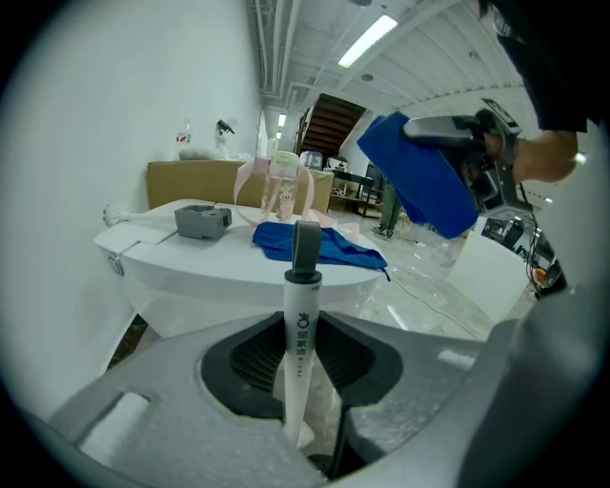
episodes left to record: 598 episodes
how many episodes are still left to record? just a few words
598 episodes

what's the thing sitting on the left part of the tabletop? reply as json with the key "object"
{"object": "grey boxy item"}

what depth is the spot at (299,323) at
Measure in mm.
Around 89 mm.

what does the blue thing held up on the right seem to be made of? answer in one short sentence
it looks like it's made of soft fabric.

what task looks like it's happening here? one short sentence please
someone seems to be using two grippers to handle a white rod and some blue fabric at a table.

